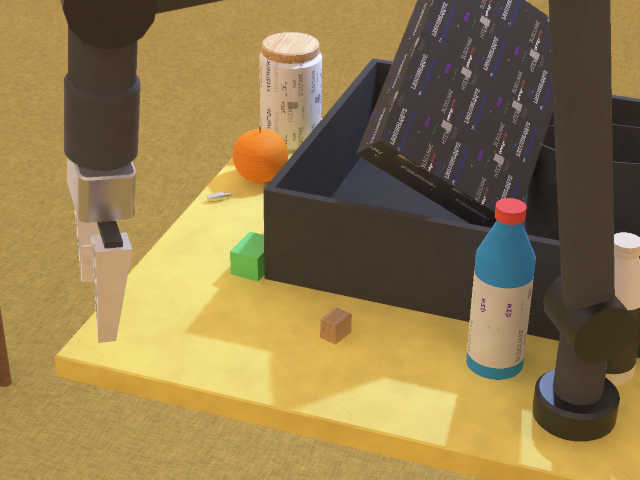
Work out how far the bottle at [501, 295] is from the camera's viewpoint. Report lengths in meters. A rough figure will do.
1.2
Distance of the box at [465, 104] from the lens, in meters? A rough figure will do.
1.4
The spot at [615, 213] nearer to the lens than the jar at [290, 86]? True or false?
true
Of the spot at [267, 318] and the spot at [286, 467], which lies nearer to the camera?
spot at [267, 318]
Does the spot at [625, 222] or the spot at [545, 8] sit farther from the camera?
spot at [545, 8]
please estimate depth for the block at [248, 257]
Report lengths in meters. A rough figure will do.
1.4
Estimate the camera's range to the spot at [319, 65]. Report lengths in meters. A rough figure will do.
1.7
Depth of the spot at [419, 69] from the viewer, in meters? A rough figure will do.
1.4
